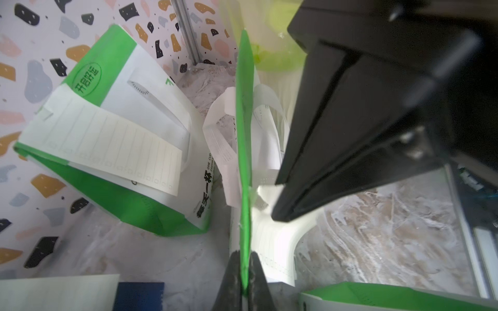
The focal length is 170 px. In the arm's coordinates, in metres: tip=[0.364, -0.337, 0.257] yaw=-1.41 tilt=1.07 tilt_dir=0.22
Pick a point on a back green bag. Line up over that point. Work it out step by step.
Back green bag: pixel (121, 199)
Spot straight below the gripper: (246, 260)
Error right in the picture ≈ -0.162 m
Error up in the picture ≈ 0.073 m
Picture right, in the arm's axes = (cos(yaw), sin(yaw)) = (cos(-1.41), sin(-1.41)) = (0.160, -0.987)
Picture up, in the arm's axes = (-sin(yaw), cos(yaw)) = (0.987, 0.160)
Move = error right × picture right + error up × picture up = -0.162 × (0.160, -0.987) + 0.073 × (0.987, 0.160) = (0.046, 0.172) m
Goal = tip + move = (0.364, -0.337) + (0.046, 0.172) = (0.410, -0.165) m
Distance to move = √(0.046² + 0.172²) = 0.178 m
Lined up already (within 0.02 m)? 0.178 ≥ 0.02, so no
